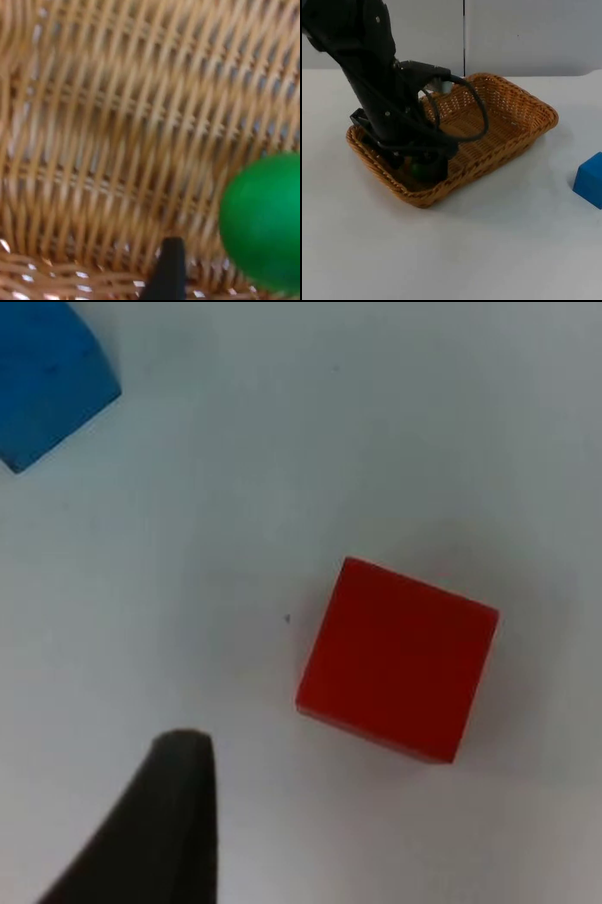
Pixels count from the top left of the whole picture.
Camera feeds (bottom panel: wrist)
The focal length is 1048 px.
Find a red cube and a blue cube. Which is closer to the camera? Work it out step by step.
Red cube: pixel (399, 661), depth: about 30.9 cm
Blue cube: pixel (7, 354), depth: about 34.1 cm
Comparison: 30.9 < 34.1
Closer: red cube
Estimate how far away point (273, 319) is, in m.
0.392
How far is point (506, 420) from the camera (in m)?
0.378
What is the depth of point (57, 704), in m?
0.359
